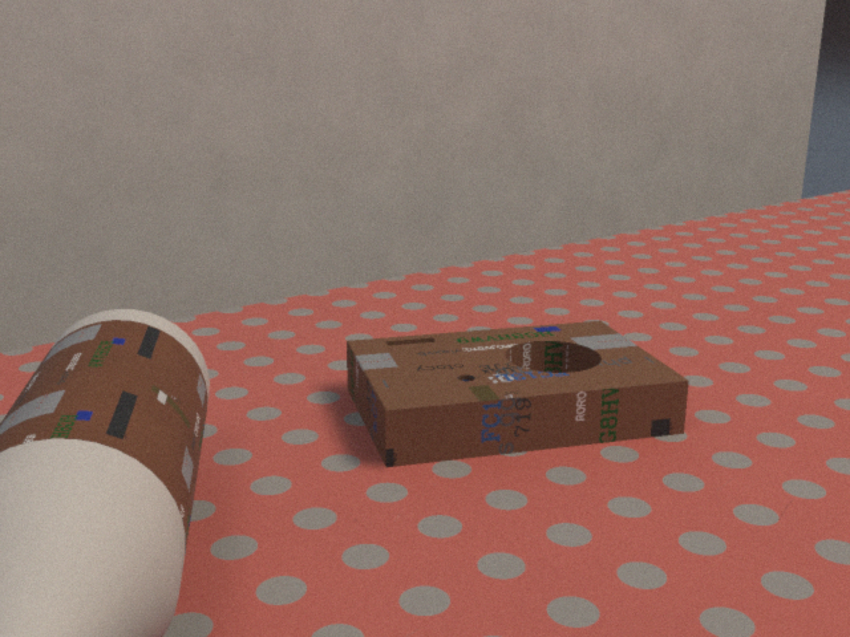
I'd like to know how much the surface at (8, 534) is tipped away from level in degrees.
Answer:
26 deg.
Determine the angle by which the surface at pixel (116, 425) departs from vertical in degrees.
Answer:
65 deg.
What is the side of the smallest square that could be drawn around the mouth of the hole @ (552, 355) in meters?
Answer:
0.044 m.
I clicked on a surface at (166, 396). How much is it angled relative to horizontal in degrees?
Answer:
47 deg.
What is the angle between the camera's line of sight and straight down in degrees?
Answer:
73 deg.
